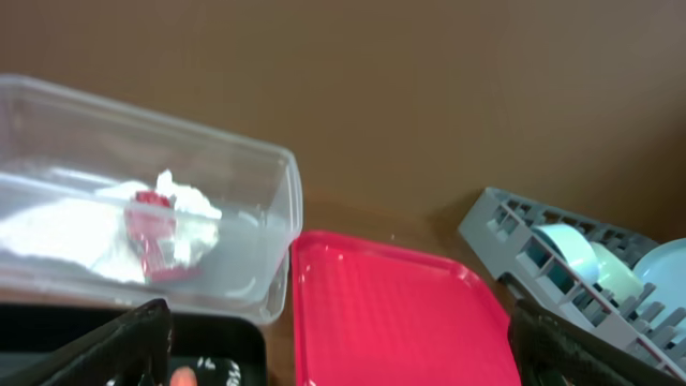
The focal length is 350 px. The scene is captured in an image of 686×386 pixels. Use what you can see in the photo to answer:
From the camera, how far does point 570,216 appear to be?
0.749 meters

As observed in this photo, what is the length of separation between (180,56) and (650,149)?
35.34 inches

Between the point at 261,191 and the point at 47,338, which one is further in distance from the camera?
the point at 261,191

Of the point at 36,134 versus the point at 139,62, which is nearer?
the point at 36,134

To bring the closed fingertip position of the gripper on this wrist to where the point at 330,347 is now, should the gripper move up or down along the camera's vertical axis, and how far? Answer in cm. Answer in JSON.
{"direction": "down", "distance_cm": 11.6}

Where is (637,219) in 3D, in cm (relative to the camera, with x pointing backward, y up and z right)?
(-80.5, -5.9, 68.8)

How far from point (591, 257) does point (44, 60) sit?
814mm

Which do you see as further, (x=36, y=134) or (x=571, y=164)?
(x=571, y=164)

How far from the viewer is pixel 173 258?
306mm

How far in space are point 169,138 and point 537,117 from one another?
0.608 m

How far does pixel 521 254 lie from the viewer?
542mm

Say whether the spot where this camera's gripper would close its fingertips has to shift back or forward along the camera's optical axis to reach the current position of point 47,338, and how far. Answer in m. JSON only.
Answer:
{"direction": "forward", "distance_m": 0.144}

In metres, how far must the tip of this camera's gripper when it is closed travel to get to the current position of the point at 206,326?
0.222

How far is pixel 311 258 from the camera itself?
0.447m

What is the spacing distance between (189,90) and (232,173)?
6.84 inches

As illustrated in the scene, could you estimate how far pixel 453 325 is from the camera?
0.433 m

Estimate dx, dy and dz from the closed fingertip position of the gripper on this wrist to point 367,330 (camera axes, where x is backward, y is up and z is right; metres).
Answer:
(-0.279, -0.113, 0.026)

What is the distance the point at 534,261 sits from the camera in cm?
52.3

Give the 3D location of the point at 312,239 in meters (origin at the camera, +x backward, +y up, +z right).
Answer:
(-0.474, -0.062, -0.042)

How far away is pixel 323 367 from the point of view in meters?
0.315

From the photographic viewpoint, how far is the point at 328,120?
0.578 metres

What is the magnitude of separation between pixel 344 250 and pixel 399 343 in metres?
0.153

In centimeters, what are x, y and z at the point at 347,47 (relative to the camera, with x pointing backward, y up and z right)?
(-52.5, 22.2, 0.6)

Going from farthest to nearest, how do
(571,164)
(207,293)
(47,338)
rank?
(571,164) → (207,293) → (47,338)

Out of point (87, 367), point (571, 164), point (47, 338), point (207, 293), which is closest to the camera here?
point (87, 367)

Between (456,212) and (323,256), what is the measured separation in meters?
0.365

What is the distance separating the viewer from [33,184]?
9.40 inches
